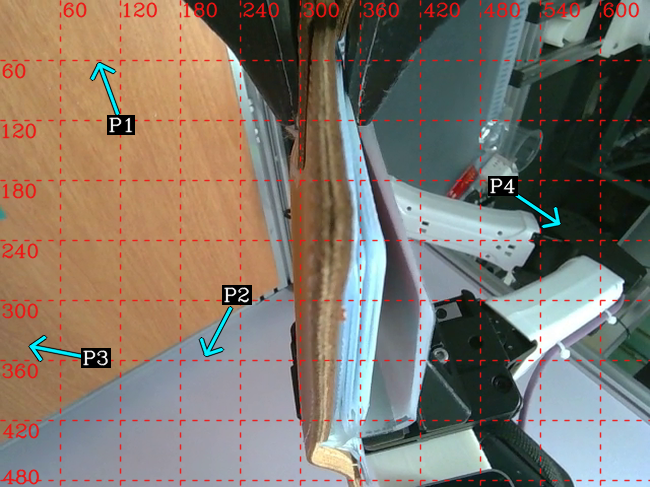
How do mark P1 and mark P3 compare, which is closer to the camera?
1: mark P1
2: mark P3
1
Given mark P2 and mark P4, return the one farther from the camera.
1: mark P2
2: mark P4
1
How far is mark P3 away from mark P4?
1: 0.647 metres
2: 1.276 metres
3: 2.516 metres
1
